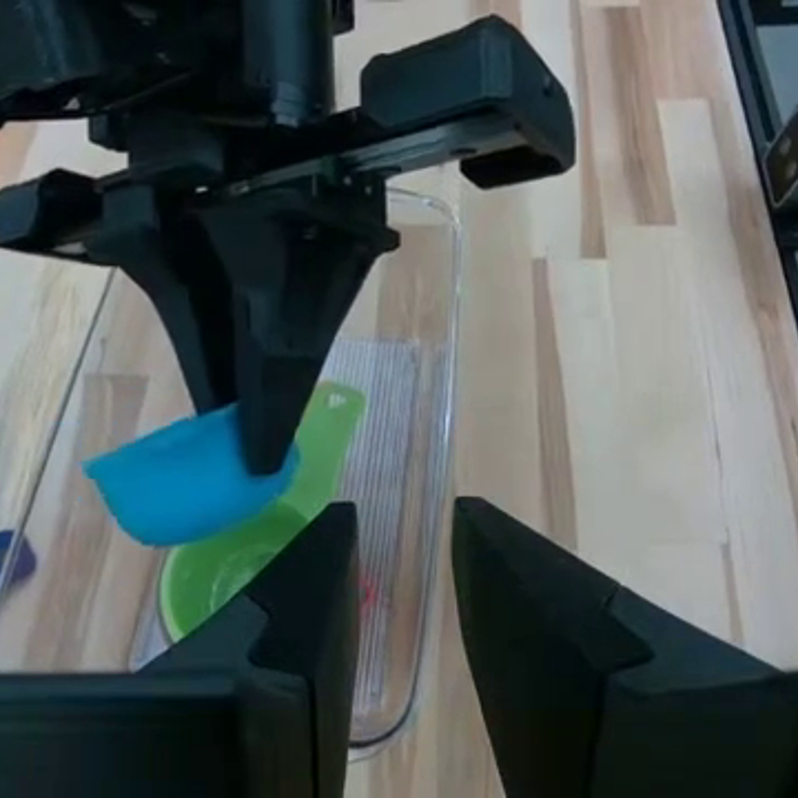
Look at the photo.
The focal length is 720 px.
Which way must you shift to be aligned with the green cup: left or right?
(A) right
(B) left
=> (B) left
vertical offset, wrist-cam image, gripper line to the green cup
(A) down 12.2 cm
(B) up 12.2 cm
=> (A) down 12.2 cm
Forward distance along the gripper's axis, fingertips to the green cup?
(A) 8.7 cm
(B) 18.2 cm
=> (B) 18.2 cm
